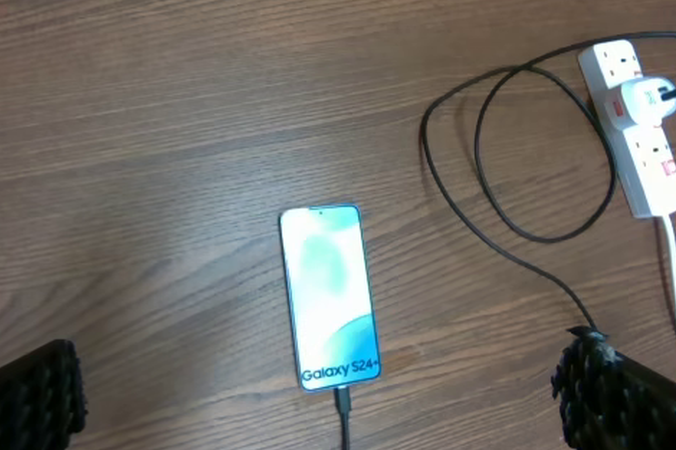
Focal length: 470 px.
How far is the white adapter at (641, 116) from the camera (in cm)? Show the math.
Physical size: about 20.1 cm
Edge pixels: (615, 42), (674, 210)
Size in the image = sqrt((674 - 615)^2 + (210 - 42)^2) = 178 px
Distance = focal length * physical size / size in the image = 470 * 20.1 / 178 = 53.1 cm
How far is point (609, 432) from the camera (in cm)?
8.0
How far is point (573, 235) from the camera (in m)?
0.51
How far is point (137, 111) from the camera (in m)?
0.41
